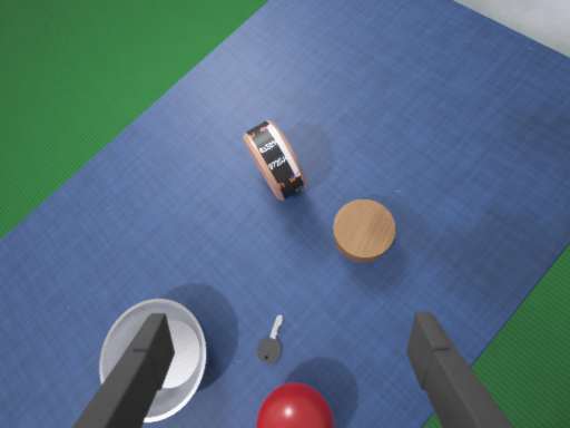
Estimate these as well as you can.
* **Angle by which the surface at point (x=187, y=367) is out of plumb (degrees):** 89
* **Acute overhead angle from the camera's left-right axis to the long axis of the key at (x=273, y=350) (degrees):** 70
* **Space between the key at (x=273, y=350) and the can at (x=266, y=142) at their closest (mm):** 124
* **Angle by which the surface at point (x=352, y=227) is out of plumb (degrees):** 90
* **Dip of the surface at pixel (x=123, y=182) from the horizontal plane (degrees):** 0
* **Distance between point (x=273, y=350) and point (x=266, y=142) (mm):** 214
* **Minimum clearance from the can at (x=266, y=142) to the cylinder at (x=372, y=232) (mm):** 45
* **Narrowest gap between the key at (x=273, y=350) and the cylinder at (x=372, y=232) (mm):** 93
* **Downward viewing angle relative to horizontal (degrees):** 70
